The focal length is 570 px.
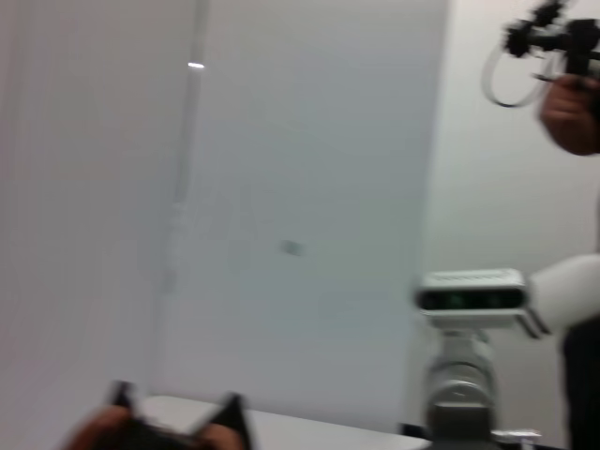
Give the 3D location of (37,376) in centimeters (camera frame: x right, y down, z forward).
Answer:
(-27.5, 16.0, 61.8)

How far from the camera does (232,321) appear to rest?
3.001 ft

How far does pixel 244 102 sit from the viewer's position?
884 millimetres

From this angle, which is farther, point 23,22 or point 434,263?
point 434,263

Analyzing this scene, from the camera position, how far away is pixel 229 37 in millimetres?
879

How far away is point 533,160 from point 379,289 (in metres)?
0.59

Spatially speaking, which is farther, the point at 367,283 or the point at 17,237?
the point at 367,283

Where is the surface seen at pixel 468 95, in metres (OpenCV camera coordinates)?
(0.383, -0.291, 1.263)

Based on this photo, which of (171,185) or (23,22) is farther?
(171,185)

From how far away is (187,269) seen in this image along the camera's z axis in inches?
36.08

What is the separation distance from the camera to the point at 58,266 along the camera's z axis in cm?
63.0

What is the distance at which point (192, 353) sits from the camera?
92.7cm

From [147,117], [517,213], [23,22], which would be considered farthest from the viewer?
[517,213]

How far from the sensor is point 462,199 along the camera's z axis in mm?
1285

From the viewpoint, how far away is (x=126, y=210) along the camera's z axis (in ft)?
2.40

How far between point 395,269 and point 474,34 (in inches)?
25.72

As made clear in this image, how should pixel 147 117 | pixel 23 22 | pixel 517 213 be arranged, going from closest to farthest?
pixel 23 22
pixel 147 117
pixel 517 213

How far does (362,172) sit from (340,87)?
132 mm

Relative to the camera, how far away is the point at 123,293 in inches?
29.43

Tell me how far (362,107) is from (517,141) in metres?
0.56

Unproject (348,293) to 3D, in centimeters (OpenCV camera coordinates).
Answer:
(8.5, 10.4, 89.0)

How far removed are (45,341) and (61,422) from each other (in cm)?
10.9

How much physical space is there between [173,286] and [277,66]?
1.242 ft
